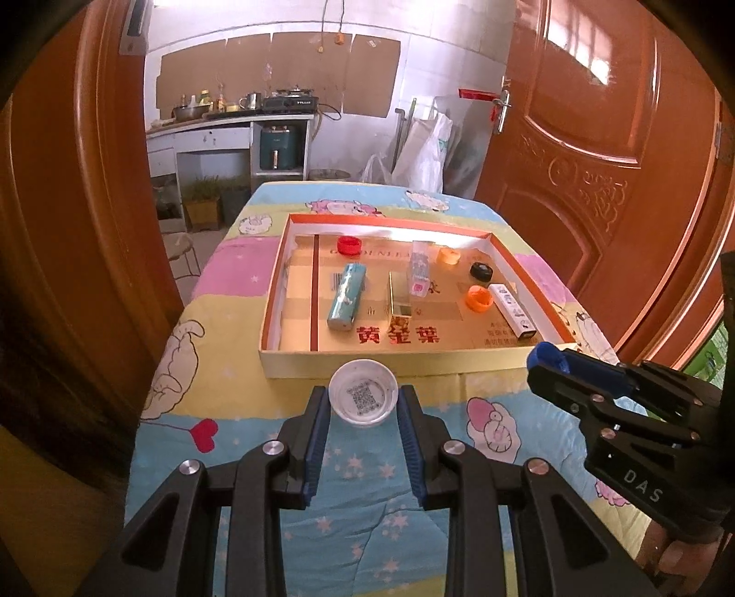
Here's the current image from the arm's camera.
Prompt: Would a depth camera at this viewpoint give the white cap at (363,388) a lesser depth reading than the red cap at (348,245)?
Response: yes

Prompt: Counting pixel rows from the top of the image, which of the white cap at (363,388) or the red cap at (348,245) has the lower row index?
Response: the red cap

